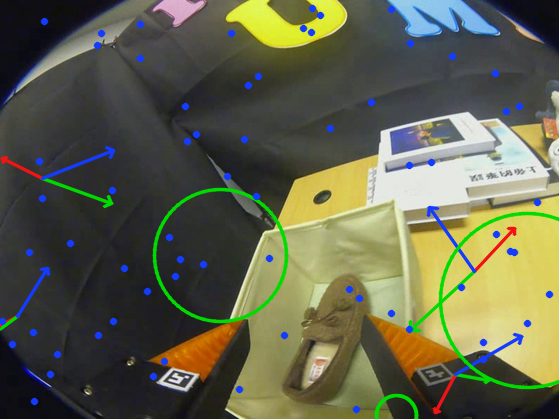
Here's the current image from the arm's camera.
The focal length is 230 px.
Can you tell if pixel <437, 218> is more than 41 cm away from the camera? Nope
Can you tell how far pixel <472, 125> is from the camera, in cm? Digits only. 31.6
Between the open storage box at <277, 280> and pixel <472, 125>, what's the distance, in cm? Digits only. 51.0
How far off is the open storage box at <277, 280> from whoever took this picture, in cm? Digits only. 30.5
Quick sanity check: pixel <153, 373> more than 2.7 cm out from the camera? Yep
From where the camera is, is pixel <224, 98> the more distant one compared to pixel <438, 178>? Yep
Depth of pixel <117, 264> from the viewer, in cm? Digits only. 57.0
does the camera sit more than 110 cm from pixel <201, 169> Nope
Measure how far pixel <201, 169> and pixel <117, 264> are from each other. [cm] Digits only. 52.1
